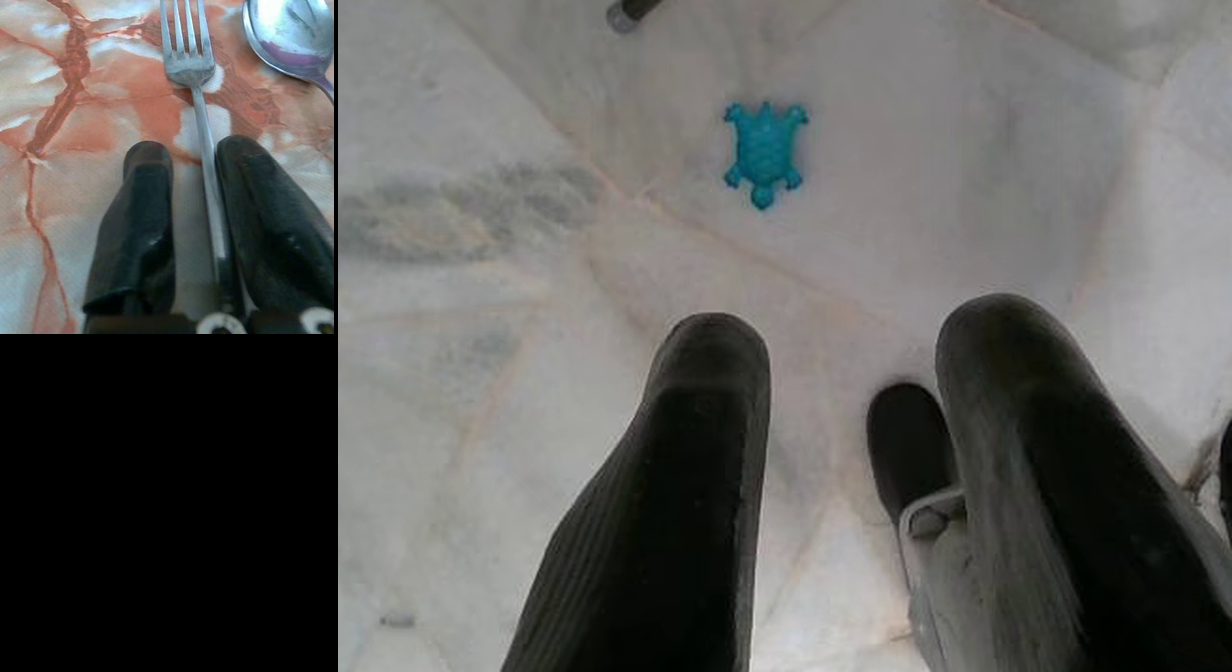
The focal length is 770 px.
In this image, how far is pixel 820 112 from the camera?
660mm

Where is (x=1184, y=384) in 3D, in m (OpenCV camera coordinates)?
(0.335, 0.041, 0.644)

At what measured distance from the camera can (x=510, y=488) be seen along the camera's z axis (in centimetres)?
67.9

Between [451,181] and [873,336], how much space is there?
0.39 meters

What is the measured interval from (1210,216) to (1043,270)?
149 millimetres

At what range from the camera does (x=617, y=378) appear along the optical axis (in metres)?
0.67

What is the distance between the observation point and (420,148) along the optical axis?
0.69 meters

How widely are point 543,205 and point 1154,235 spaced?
1.717 feet

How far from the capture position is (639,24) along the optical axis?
674mm

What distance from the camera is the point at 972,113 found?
65.4cm

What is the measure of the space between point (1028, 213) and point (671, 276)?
0.31 meters

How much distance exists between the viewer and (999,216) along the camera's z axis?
0.65 metres

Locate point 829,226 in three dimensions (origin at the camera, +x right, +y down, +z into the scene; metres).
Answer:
(0.037, -0.092, 0.657)

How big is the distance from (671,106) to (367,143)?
0.902 feet

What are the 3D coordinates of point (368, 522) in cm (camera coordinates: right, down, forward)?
(-36.2, 16.2, 68.9)

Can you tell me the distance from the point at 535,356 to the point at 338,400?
0.596 feet

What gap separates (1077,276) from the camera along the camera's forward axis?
2.129ft

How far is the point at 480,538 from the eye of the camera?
0.68 m
